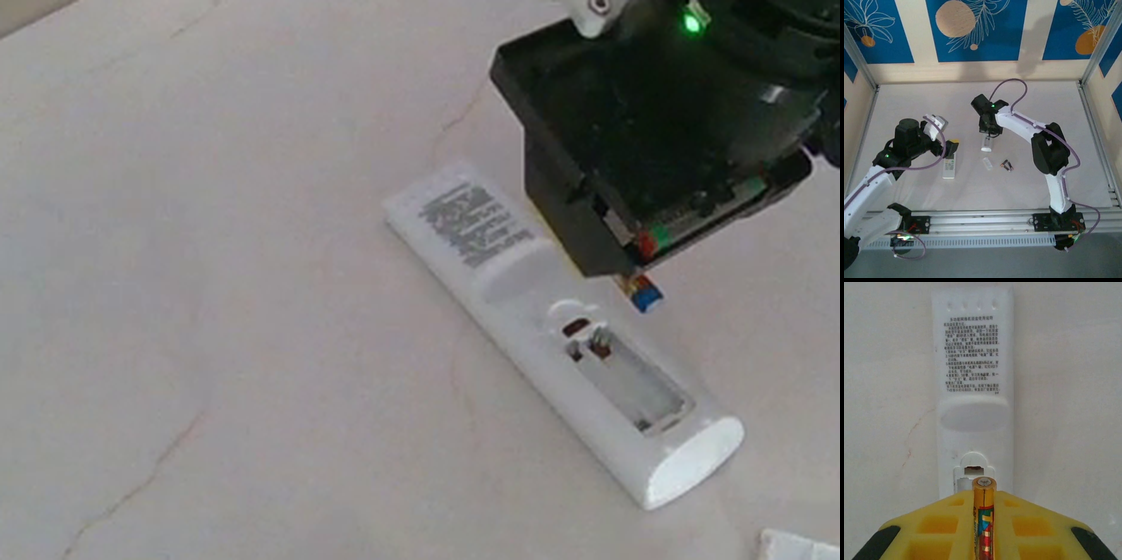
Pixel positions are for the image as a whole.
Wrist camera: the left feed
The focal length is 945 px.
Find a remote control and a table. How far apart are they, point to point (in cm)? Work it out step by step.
Remote control: pixel (557, 347), depth: about 36.8 cm
Table: pixel (79, 342), depth: about 39.6 cm
Difference in the image plane: about 20.0 cm
Depth difference = 39.6 - 36.8 = 2.8 cm
Distance = sqrt(difference in the image plane^2 + depth difference^2) = sqrt(20.0^2 + 2.8^2) = 20.2 cm
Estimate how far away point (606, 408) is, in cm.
35.1
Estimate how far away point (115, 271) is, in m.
0.418
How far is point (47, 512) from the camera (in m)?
0.351
